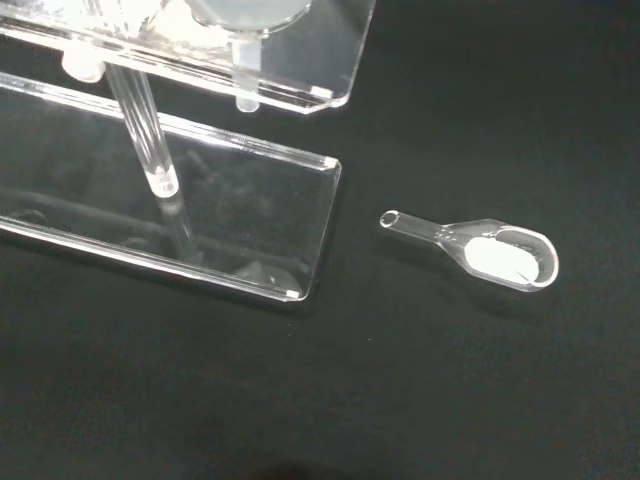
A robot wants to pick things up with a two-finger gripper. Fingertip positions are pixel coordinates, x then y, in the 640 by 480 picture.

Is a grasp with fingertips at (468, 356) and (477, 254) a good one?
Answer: No

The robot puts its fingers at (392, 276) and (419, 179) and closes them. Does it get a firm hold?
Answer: No

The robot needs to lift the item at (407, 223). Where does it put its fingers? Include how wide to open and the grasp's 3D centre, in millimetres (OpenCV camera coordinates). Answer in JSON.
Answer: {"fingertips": [[480, 300], [501, 200]], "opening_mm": 69, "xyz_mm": [102, 5, 371]}

